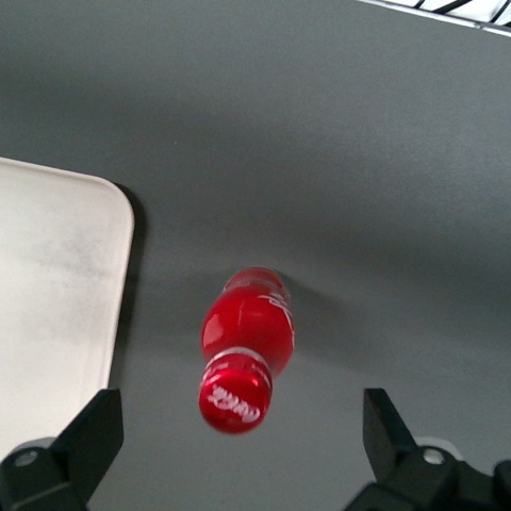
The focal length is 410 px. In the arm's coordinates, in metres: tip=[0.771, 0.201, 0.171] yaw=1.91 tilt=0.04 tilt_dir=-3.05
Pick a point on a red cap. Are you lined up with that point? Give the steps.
Red cap: at (235, 397)
Going straight down, the gripper lands at: (238, 396)
Gap right in the image ≈ 0.000 m
Gap up in the image ≈ 0.002 m
Image right, in the arm's axes = (cos(yaw), sin(yaw)) = (cos(1.91), sin(1.91)) = (-0.333, 0.943)
Image up, in the arm's axes = (-sin(yaw), cos(yaw)) = (-0.943, -0.333)
Move = gap right * image right + gap up * image up = 0.000 * (-0.333, 0.943) + 0.002 * (-0.943, -0.333) = (-0.002, -0.001) m
Target = tip + move = (0.771, 0.201) + (-0.002, -0.001) = (0.769, 0.200) m
Distance to move = sqrt((-0.002)^2 + (-0.001)^2) = 0.002 m
Lined up (within 0.02 m)? 0.002 < 0.02, so yes
